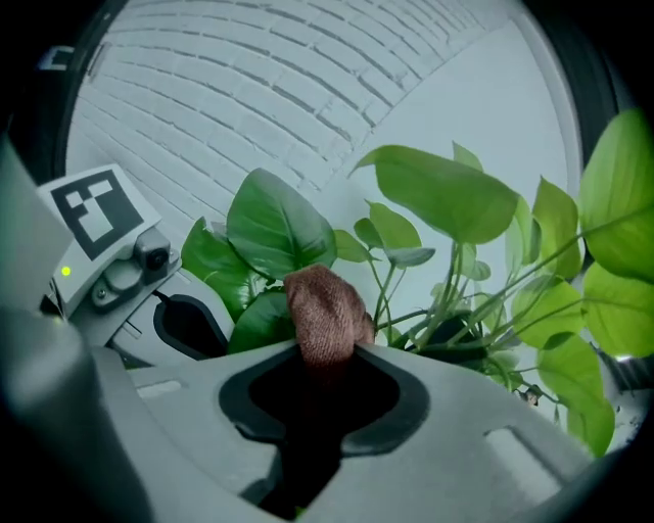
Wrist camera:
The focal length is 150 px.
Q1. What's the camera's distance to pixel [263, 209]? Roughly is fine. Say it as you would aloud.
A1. sixteen centimetres

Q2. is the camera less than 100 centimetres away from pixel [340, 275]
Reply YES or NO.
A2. YES

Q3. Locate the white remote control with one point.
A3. white remote control not found

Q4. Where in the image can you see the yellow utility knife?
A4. yellow utility knife not found

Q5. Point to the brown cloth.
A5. [326, 311]

